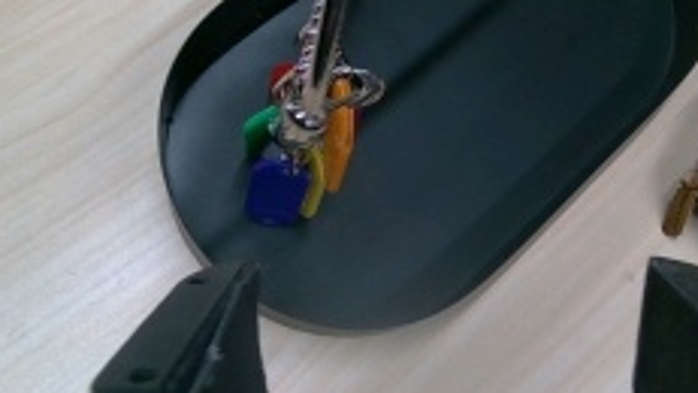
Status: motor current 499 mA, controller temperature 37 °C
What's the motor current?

The motor current is 499 mA.

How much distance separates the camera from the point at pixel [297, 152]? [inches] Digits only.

9

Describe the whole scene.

A dark tray with rounded ends sits on a pale wood-grain surface, holding a bunch of colourful tag-like pieces attached to shiny metal rings and hardware. Two dark gripper jaws reach in from the bottom of the view. Part of a small brown object shows at the right edge.

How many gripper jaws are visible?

Two gripper jaws are visible.

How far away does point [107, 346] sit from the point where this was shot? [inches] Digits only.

10

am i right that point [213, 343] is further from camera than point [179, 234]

No

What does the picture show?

It shows a bunch of colourful tag-like pieces with shiny metal hardware in a dark tray, seen from above a gripper.

